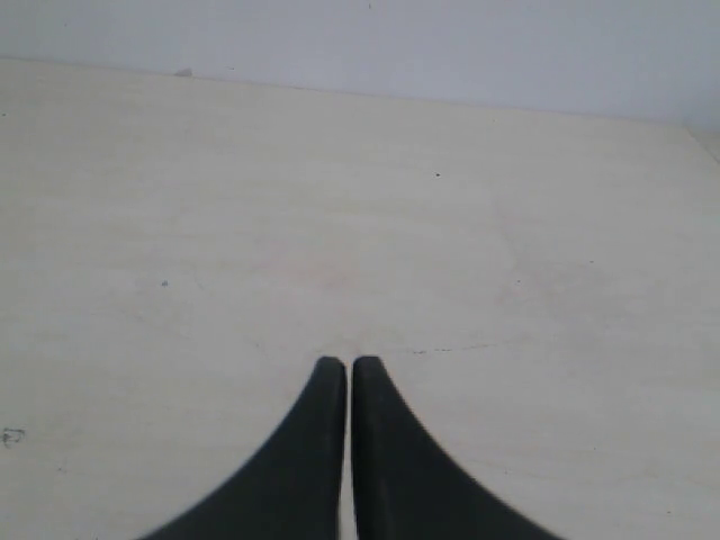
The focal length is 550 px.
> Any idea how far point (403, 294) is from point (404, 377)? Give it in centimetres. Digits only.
7.3
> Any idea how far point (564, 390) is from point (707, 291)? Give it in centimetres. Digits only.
17.1
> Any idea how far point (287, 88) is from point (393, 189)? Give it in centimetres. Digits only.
24.4
